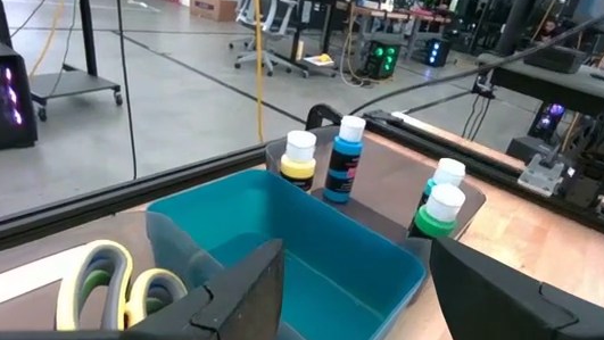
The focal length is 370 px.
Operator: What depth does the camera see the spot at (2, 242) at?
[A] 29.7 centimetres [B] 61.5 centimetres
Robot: A
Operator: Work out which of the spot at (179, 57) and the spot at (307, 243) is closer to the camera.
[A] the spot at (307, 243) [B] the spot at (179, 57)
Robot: A
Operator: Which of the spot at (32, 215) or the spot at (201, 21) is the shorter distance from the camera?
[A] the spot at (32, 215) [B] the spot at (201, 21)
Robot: A
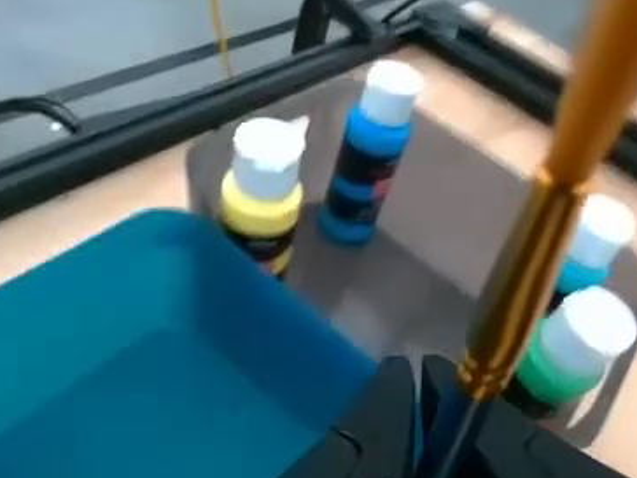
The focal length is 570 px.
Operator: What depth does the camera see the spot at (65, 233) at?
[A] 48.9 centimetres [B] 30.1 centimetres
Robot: B
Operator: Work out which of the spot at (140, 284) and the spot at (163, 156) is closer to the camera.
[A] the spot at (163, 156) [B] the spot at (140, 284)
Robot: B
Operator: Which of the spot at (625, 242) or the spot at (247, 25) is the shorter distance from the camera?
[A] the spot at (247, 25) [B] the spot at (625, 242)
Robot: B
